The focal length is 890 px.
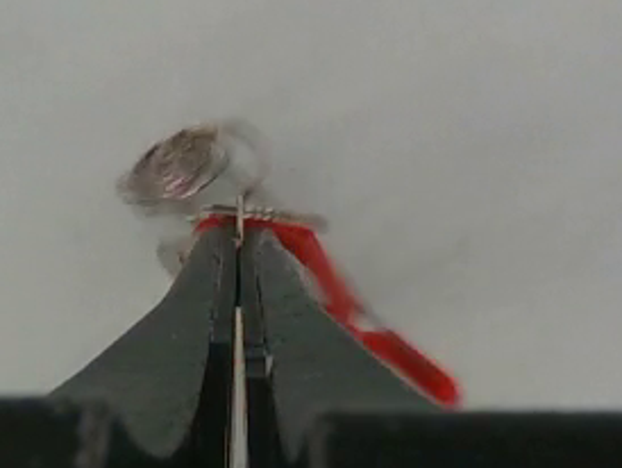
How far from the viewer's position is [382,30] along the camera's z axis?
1.121 feet

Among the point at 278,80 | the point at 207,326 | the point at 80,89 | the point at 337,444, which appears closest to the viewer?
the point at 337,444

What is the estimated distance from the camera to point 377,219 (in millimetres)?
325

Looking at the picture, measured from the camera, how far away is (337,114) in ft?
1.079

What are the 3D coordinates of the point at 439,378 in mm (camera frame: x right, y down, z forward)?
(44, 49, 317)

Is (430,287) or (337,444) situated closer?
(337,444)

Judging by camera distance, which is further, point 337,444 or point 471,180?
point 471,180

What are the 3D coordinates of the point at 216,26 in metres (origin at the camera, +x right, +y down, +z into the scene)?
(-0.035, -0.077, 0.323)

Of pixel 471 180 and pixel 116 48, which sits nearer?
pixel 116 48

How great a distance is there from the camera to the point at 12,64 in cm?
30.0

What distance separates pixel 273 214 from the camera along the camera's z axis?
12.31 inches

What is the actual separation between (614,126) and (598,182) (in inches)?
1.02

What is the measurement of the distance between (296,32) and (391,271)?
3.76 inches

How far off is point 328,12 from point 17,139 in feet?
0.415

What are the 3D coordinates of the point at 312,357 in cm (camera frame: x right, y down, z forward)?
(0.0, 1.2, 9.3)

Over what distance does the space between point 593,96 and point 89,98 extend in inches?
7.82

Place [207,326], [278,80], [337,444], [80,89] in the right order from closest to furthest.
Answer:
[337,444] → [207,326] → [80,89] → [278,80]

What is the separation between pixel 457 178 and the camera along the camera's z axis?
1.104 ft

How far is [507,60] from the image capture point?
13.92 inches

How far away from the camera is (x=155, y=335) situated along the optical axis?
9.9 centimetres

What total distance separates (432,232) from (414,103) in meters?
0.050

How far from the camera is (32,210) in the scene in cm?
29.2

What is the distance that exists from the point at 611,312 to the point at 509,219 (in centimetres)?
5.1
